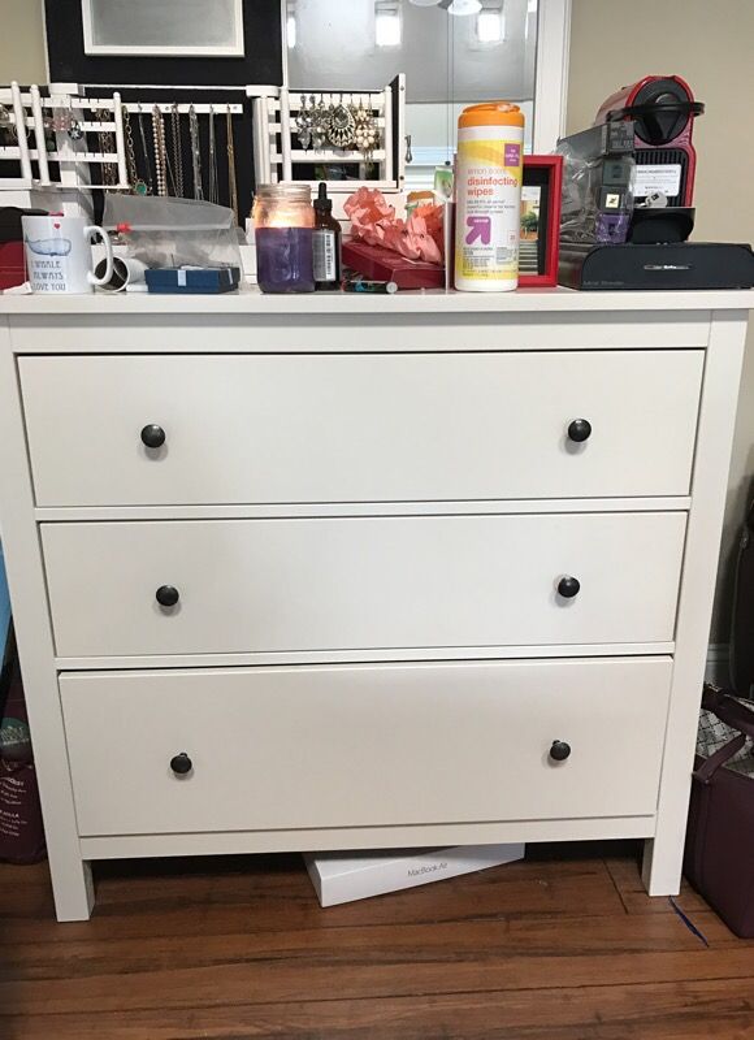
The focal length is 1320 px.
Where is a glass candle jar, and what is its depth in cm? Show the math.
Pixel: (284, 238)
Opposite edges: (282, 185), (286, 291)
Apparent size = sqrt((286 - 282)^2 + (291 - 185)^2) = 106 px
Actual size: about 13.5 cm
Distance = focal length * actual size / apparent size = 1320 * 13.5 / 106 = 168.1 cm
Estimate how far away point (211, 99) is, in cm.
191.5
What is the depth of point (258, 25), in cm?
189.7
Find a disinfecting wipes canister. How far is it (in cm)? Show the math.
Pixel: (489, 196)
Opposite edges: (485, 291), (493, 102)
Apparent size = sqrt((493 - 485)^2 + (291 - 102)^2) = 189 px
Actual size: about 23.8 cm
Distance = focal length * actual size / apparent size = 1320 * 23.8 / 189 = 166.2 cm
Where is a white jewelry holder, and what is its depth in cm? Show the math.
Pixel: (294, 155)
Opposite edges: (254, 131), (403, 139)
Apparent size = sqrt((403 - 254)^2 + (139 - 131)^2) = 149 px
Actual size: about 21.6 cm
Distance = focal length * actual size / apparent size = 1320 * 21.6 / 149 = 191.4 cm
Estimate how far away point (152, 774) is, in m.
1.810
